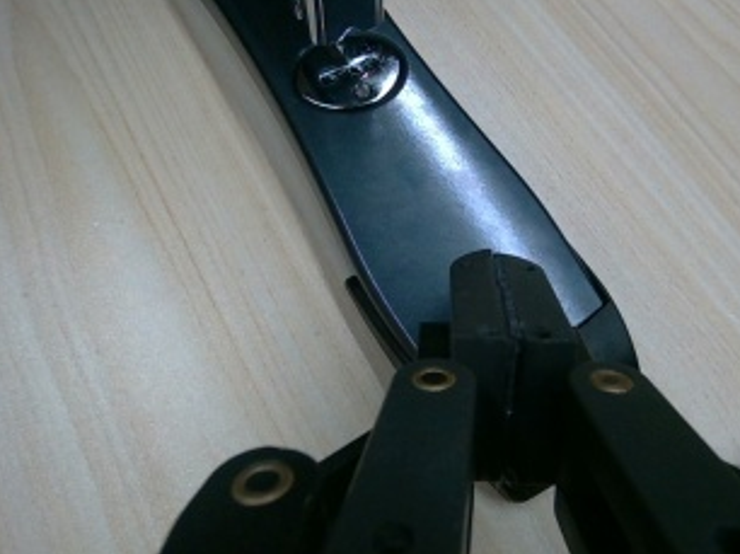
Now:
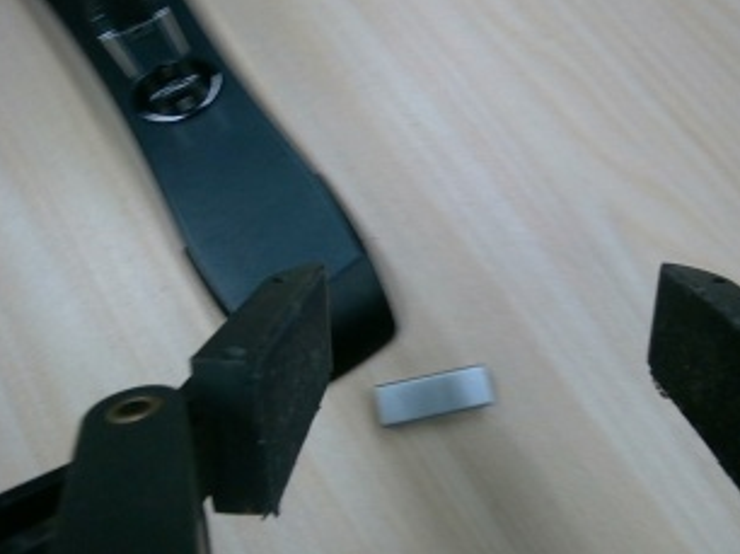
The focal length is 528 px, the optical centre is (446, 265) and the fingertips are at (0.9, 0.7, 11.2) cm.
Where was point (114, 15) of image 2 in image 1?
out of view
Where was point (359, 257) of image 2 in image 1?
[602, 303]
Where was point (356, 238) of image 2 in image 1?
[593, 275]
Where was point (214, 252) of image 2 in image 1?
[394, 285]
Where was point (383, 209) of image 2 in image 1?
[599, 241]
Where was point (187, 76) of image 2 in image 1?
[365, 57]
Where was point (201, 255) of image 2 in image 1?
[377, 284]
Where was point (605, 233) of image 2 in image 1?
out of view
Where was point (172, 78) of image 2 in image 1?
[347, 57]
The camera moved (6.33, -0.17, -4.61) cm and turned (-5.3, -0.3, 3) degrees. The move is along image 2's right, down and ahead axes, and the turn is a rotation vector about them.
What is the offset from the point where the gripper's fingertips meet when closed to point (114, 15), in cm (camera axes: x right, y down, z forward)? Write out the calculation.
Match in image 1: out of view, so can't triangulate
Depth ≈ 14.9 cm
Right of the camera = (x − centre x) × depth / focal length = (114 − 446) × 14.9 / 528 = -9.4 cm
Down from the camera = (y − centre y) × depth / focal length = (15 − 265) × 14.9 / 528 = -7.1 cm
From the fingertips = (right, down, depth) − fingertips = (-9.4, -7.1, 14.9) − (0.9, 0.7, 11.2) = (-10.3, -7.8, 3.7) cm
Between the fingers? no
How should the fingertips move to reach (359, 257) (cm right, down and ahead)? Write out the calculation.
Match in image 1: (602, 303)
Lens distortion: small
Corrected for the turn = (602, 303) rotated by (5.3, 0.3, -3) degrees = (605, 246)
Parallax in x = 605 − 359 = 246 px
Pixels from centre = 605 − 446 = 159 px
Depth = (focal length × move right − pixels from centre × move ahead) / parallax = (528 × 6.33 − 159 × (-4.61)) / 246 = (3342.24 − (-732.99)) / 246 = 4075.23 / 246 = 16.6 cm
Right of the camera = (x − centre x) × depth / focal length = (359 − 446) × 16.6 / 528 = -2.7 cm
Down from the camera = (y − centre y) × depth / focal length = (257 − 265) × 16.6 / 528 = -0.3 cm
From the fingertips = (right, down, depth) − fingertips = (-2.7, -0.3, 16.6) − (0.9, 0.7, 11.2) = (-3.6, -1.0, 5.4) cm
Between the fingers? no
